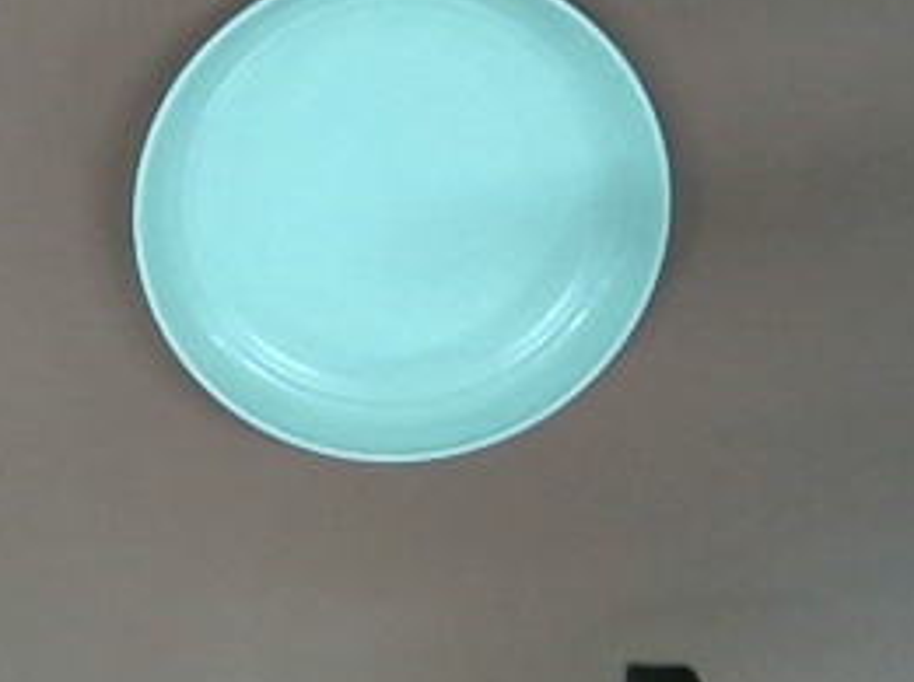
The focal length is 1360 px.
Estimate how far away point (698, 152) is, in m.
0.522
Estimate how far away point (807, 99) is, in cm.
51.8
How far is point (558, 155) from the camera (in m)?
0.516
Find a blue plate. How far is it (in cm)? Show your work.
Location: (400, 197)
Edge pixels: (134, 208), (667, 208)
Span in the image = 667 - 134 = 533 px
Real span ≈ 19.7 cm
Distance from the camera = focal length · real span / span in the image = 1360 · 19.7 / 533 = 50.3 cm
